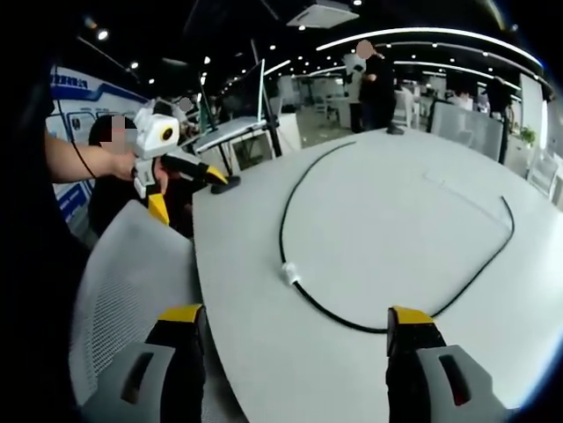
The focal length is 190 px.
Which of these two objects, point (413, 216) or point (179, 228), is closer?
point (413, 216)

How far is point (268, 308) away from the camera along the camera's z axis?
226mm

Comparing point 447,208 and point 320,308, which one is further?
point 447,208

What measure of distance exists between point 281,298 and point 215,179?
0.237 m

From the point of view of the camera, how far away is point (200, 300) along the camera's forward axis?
0.893 feet

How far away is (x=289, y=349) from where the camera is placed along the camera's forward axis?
0.177m

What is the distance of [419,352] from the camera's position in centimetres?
5.1

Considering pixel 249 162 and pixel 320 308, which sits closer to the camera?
pixel 320 308

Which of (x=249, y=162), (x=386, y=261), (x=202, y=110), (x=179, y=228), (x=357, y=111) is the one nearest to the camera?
(x=386, y=261)

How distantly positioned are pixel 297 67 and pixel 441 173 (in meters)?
5.522

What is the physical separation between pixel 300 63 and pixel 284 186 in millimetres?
5579

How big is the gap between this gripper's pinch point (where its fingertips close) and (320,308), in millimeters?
103

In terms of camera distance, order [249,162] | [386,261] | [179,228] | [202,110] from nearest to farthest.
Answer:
1. [386,261]
2. [179,228]
3. [202,110]
4. [249,162]

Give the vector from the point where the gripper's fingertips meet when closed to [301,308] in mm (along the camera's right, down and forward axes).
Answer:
(11, 53, 93)

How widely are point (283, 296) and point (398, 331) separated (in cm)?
18.5

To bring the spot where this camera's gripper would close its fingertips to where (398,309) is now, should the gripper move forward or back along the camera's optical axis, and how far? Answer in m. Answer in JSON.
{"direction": "back", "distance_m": 0.037}

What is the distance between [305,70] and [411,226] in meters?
5.761

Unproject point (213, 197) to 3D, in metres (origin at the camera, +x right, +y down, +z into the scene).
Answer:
(-0.227, -0.063, 0.520)

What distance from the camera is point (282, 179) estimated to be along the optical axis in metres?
0.520

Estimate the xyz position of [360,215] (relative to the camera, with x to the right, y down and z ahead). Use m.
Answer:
(0.135, -0.007, 0.338)

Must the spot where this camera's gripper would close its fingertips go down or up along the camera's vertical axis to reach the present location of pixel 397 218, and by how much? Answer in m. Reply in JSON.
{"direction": "up", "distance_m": 0.062}

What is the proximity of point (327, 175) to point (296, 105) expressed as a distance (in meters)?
5.257

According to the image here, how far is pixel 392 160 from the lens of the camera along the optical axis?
509mm

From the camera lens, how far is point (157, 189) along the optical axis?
0.218 metres

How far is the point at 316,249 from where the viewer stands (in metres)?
0.294

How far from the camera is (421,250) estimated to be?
0.790ft

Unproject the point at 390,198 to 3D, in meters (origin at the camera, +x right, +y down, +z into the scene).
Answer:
(0.218, -0.044, 0.361)
